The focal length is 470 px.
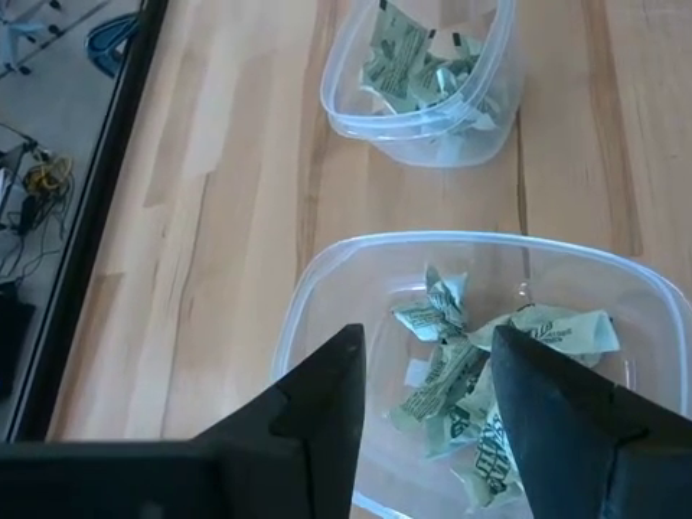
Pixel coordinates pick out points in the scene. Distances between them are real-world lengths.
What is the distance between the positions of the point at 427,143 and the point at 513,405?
158mm

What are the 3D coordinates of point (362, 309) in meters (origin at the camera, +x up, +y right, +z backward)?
(-0.025, 0.009, -0.235)

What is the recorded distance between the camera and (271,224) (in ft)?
0.97

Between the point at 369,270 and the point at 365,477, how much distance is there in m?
0.10

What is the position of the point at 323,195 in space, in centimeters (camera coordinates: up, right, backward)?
(3.8, -1.3, -27.9)

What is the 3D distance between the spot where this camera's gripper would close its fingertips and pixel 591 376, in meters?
0.04

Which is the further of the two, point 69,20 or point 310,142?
point 69,20

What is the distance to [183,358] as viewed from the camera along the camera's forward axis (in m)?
0.30

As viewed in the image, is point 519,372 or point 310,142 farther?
point 310,142

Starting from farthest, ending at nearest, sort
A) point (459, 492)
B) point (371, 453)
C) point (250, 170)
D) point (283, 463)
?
point (250, 170), point (371, 453), point (459, 492), point (283, 463)

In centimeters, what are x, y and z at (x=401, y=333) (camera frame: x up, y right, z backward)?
(-3.4, 2.6, -21.5)

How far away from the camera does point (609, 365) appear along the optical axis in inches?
6.40

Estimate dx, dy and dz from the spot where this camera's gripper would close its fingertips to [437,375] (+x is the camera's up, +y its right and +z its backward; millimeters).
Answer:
(-26, 16, -73)

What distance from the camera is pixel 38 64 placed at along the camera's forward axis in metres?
3.60

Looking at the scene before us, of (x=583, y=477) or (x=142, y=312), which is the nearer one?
(x=583, y=477)

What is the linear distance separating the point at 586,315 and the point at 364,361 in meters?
0.12

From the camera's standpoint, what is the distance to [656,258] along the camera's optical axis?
165 mm

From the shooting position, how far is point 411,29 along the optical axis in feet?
0.74

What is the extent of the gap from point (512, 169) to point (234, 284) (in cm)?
18.0

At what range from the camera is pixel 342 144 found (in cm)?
28.4

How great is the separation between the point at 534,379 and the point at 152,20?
535 millimetres

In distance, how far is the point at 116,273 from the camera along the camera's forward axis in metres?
0.38

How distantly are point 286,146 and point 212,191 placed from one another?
6.9cm

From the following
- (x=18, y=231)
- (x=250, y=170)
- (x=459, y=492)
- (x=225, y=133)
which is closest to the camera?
(x=459, y=492)

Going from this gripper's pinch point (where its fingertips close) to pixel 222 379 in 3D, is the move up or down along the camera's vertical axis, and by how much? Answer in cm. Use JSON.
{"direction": "down", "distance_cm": 5.0}

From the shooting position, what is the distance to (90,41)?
0.50 metres

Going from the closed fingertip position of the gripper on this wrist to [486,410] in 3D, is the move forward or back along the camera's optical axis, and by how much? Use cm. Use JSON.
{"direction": "forward", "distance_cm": 4.8}
